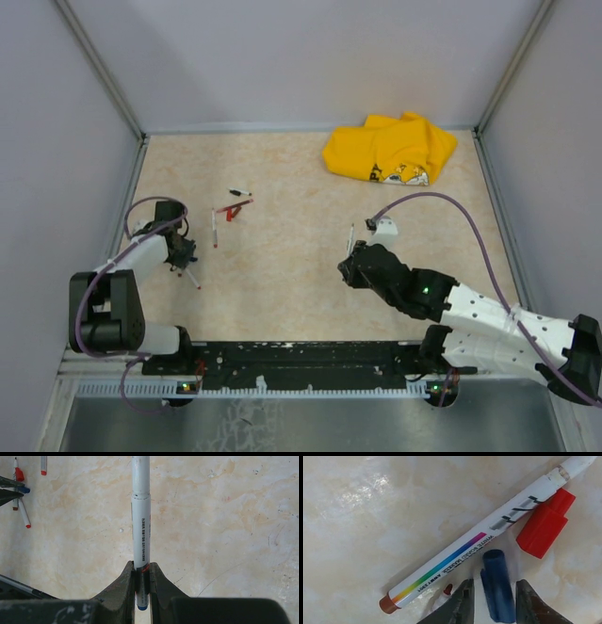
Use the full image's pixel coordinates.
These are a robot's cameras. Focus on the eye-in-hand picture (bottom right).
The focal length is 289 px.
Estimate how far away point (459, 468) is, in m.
0.13
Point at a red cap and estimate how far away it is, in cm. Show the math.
Position in the image: (546, 524)
Edge pixels: (525, 552), (567, 491)
Size in the image = √((567 - 525)² + (552 - 491)²) = 74 px
Actual size ≈ 3.4 cm
Distance from the camera = focal length · actual size / size in the image = 289 · 3.4 / 74 = 13.3 cm
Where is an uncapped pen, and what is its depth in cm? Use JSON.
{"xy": [497, 529], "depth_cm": 13.1}
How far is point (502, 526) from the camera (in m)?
0.13
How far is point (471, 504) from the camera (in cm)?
13.3
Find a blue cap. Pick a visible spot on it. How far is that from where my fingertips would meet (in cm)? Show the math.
Where the fingertips would meet: pixel (495, 585), depth ≈ 14.9 cm
Blue cap: pixel (497, 596), depth ≈ 14.5 cm
Ahead = object depth - fingertip depth = 14.5 - 14.9 = -0.4 cm
Right of the fingertips ≈ 0.1 cm
Down from the fingertips ≈ 0.5 cm
Distance = √(ahead² + right² + down²) = √((-0.4)² + 0.1² + 0.5²) = 0.6 cm
